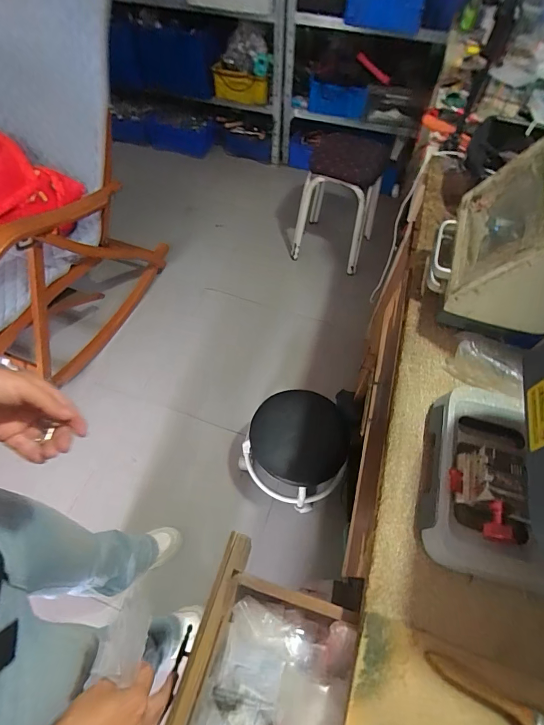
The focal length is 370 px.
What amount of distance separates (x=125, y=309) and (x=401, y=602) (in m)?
1.54

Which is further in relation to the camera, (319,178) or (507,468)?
(319,178)

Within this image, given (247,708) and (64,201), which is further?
(64,201)

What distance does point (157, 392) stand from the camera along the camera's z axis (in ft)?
4.64

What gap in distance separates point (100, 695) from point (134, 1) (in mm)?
2469

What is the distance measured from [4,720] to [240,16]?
2.33m

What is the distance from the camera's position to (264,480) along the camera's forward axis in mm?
1145

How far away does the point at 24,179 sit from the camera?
1214 mm

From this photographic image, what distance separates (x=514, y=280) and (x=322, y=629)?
529 mm

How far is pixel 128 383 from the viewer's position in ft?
4.68

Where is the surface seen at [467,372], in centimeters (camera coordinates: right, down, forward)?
(30.3, 1.5, 57.1)

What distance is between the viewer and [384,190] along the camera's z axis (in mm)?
2170

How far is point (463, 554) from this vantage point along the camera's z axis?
41.0 cm

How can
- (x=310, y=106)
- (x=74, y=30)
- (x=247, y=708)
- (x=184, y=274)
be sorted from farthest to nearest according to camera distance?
(x=310, y=106) > (x=184, y=274) > (x=74, y=30) > (x=247, y=708)

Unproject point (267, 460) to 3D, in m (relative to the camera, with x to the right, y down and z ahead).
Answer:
(-0.012, 0.283, 1.068)

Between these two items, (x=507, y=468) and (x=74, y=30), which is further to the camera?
(x=74, y=30)

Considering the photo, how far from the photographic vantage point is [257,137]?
2.10 m

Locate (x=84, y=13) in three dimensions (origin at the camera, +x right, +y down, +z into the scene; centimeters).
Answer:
(-52.5, -98.0, 103.5)

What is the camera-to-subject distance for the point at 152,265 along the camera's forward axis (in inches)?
63.83

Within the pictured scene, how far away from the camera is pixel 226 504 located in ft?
4.06

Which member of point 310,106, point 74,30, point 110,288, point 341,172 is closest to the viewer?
point 74,30

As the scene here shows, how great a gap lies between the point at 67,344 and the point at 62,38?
3.316 ft

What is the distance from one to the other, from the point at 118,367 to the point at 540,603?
1.43 m
